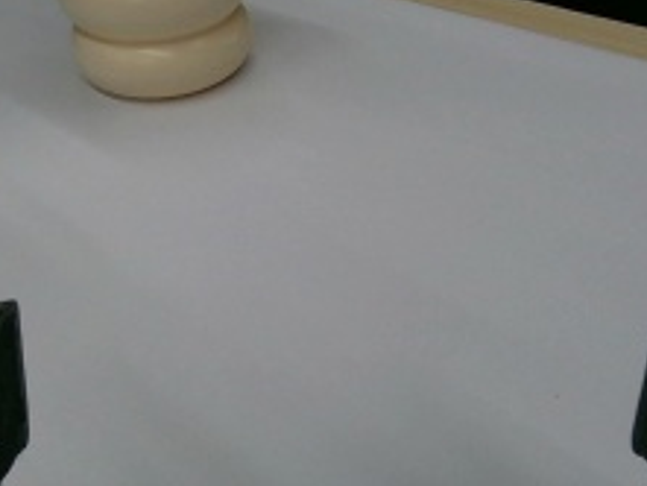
1. What's the range from the camera to the surface at (505, 264)? Answer in a sentence.
Its depth is about 25.1 cm.
2. What's the range from the camera to the surface at (455, 308)? Answer in a sentence.
Its depth is about 23.4 cm.
3. What's the range from the camera to the surface at (256, 358)? Answer in a sentence.
Its depth is about 21.6 cm.
4. What's the range from the camera to the surface at (522, 62)? Answer in a sentence.
Its depth is about 37.6 cm.
5. What's the range from the camera to the surface at (297, 417)? Answer in a sentence.
Its depth is about 19.9 cm.
6. What's the range from the camera to the surface at (174, 232)? Answer in a sentence.
Its depth is about 26.5 cm.
